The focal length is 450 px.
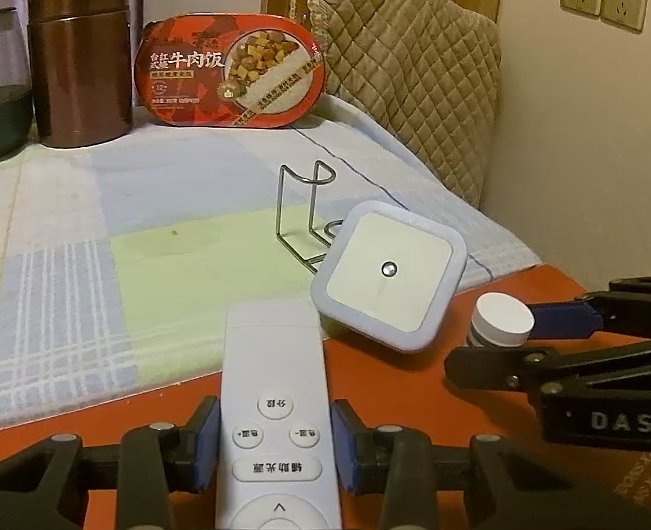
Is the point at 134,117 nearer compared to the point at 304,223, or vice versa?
the point at 304,223

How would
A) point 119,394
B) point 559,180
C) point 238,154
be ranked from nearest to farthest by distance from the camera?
point 119,394 < point 238,154 < point 559,180

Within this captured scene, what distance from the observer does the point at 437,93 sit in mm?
683

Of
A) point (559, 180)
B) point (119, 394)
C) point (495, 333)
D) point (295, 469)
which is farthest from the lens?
point (559, 180)

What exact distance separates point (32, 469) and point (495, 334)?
186mm

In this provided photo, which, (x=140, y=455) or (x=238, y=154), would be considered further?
(x=238, y=154)

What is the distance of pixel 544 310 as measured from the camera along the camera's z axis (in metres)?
0.205

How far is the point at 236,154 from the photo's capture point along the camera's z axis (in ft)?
1.331

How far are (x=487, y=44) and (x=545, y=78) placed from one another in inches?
5.30

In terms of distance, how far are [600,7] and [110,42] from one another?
0.753m

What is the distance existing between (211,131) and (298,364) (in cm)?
36.1

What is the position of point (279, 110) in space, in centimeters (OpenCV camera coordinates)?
(-4.7, -16.7, 46.7)

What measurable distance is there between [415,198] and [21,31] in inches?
16.79

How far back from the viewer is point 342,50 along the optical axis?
563mm

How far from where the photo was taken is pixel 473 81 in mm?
707

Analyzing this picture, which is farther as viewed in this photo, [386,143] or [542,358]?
[386,143]

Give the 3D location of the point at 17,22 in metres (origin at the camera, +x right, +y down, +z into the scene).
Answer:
(-0.301, -0.257, 0.328)

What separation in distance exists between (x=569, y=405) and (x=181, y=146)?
1.284 ft

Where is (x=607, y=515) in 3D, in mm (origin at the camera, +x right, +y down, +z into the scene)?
(49, 40, 56)

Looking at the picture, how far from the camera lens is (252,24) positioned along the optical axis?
0.433m

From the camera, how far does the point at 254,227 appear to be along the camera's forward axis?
0.299 m

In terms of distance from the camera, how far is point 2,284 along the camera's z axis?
215mm

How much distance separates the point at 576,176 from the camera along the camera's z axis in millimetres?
721
